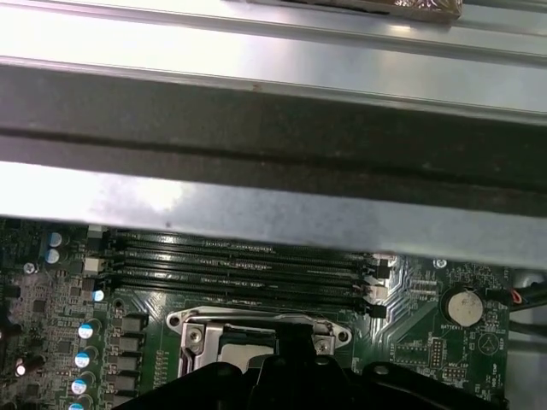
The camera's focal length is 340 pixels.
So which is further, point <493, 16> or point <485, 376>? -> point <493, 16>
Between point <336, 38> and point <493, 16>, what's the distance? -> approximately 0.110 m
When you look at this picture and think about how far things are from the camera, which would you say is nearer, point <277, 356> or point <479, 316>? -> point <277, 356>
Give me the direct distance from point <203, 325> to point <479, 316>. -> approximately 0.152 m
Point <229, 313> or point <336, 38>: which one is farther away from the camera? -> point <336, 38>
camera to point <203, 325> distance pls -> approximately 0.182 m
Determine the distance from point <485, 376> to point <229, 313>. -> approximately 0.150 m
